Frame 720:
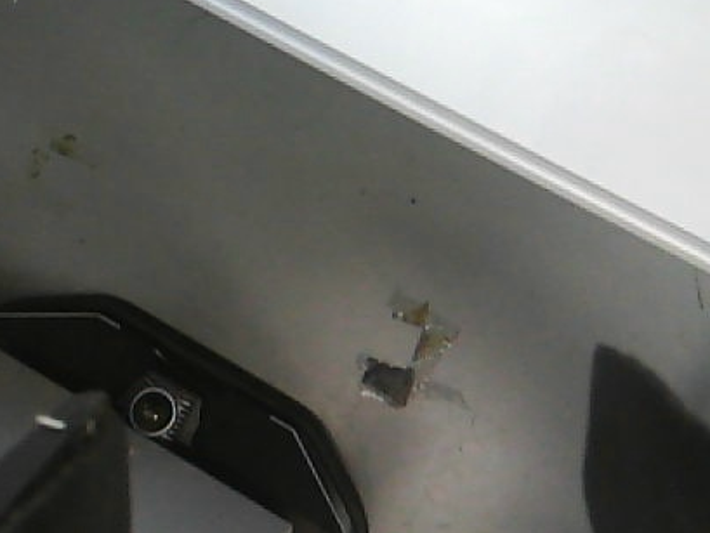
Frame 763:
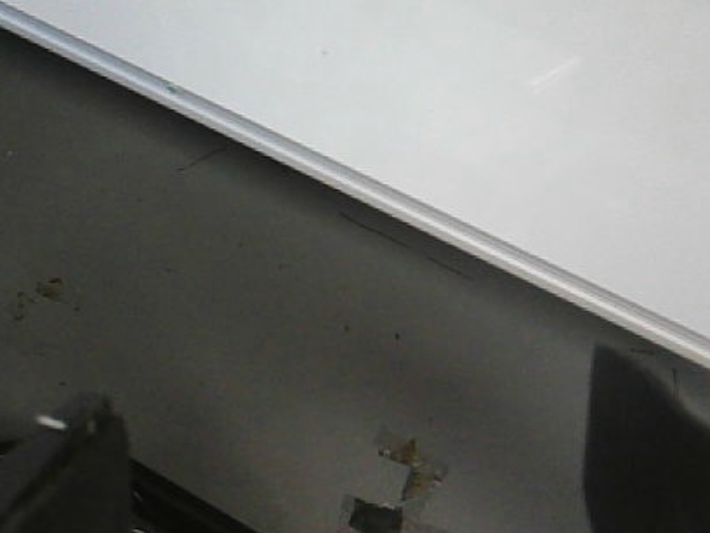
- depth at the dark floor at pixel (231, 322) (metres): 1.15
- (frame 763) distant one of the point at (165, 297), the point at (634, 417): point at (165, 297)
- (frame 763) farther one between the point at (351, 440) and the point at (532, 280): point at (351, 440)
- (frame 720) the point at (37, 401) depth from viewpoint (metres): 0.86
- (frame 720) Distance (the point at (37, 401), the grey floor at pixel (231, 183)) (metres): 0.38
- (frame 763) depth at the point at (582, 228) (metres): 0.44
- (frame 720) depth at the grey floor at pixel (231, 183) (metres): 1.11
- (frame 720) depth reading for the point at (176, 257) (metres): 1.11
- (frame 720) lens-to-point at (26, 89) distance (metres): 1.13
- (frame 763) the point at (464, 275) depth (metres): 1.15
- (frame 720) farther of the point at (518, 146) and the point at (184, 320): point at (184, 320)
